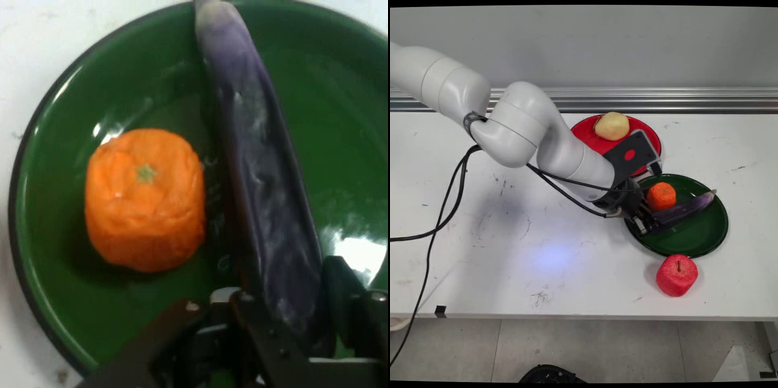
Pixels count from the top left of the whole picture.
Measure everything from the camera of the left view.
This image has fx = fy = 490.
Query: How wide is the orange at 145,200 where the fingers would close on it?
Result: Measured across, the orange at 145,200 comes to 2 inches.
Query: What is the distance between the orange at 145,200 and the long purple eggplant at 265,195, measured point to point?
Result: The straight-line distance between the orange at 145,200 and the long purple eggplant at 265,195 is 2 inches.
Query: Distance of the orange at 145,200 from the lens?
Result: The camera sees the orange at 145,200 at a depth of 8 inches.
